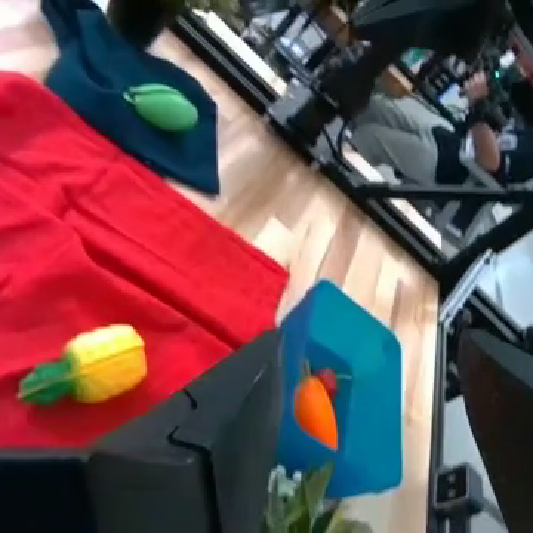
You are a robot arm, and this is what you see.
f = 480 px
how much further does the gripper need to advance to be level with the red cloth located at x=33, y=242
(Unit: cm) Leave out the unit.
25.6
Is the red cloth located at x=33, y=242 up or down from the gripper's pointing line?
down
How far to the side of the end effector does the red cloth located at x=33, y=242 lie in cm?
left by 24.6
